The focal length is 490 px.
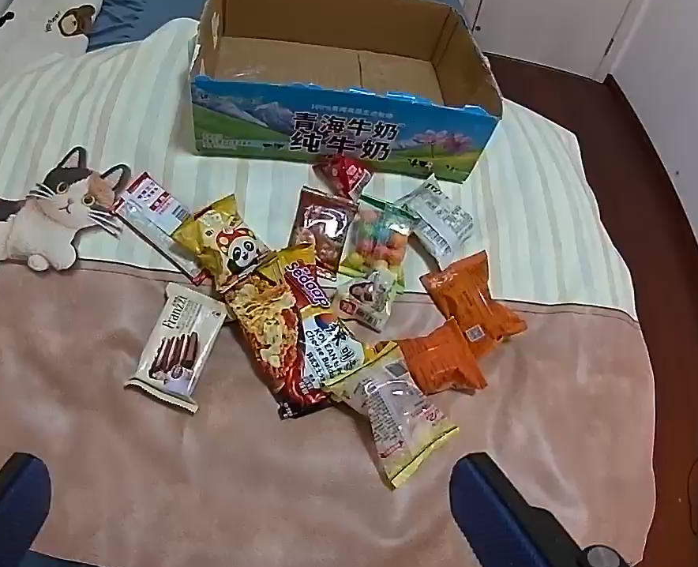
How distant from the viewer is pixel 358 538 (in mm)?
395

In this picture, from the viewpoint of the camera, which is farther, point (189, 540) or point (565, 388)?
point (565, 388)

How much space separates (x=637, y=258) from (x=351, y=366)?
1.639 m

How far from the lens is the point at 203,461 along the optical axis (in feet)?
1.348

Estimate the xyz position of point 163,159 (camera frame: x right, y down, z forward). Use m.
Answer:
(-0.209, -0.146, 0.517)

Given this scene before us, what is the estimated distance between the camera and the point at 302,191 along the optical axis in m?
0.541

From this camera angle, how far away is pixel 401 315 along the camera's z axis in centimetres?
52.0

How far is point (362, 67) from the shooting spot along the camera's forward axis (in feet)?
2.121

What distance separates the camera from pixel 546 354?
0.525 m

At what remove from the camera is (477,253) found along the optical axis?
1.770ft

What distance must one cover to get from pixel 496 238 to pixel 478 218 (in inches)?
1.24

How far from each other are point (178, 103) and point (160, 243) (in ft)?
0.648

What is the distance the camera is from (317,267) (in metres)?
0.514

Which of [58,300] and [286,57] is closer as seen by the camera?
[58,300]

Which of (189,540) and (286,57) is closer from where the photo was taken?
(189,540)

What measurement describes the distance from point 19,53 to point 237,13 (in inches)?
35.92

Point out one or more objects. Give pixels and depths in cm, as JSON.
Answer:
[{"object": "wafer pack", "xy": [176, 349], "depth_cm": 44.1}]

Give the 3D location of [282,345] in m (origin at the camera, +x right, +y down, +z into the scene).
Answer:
(-0.063, 0.059, 0.457)
